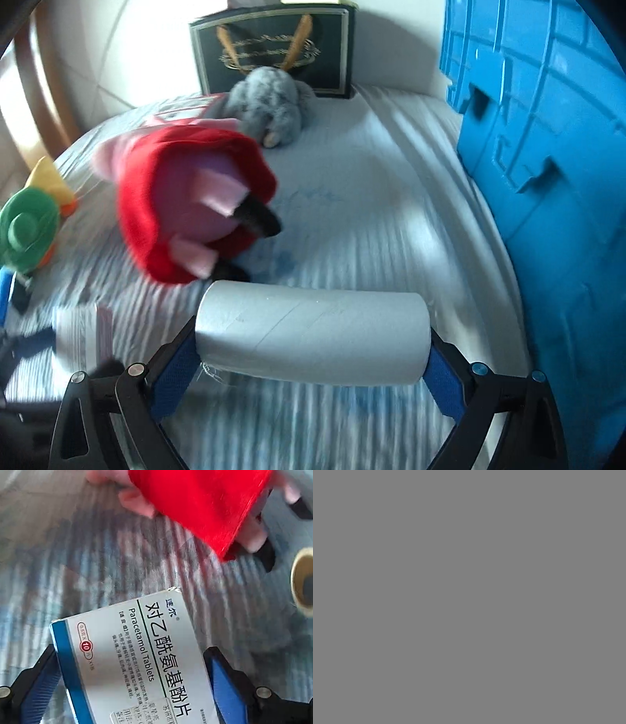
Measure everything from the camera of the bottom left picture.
| the red dress seen at x=189, y=471 depth value | 12.3 cm |
| less depth (pixel x=270, y=512 vs pixel x=30, y=642) | pixel x=30, y=642 |
| pixel x=180, y=485–the red dress seen at x=189, y=471 distance | 1.2 cm |
| distance from pixel x=30, y=642 to pixel x=270, y=512 | 21.5 cm |
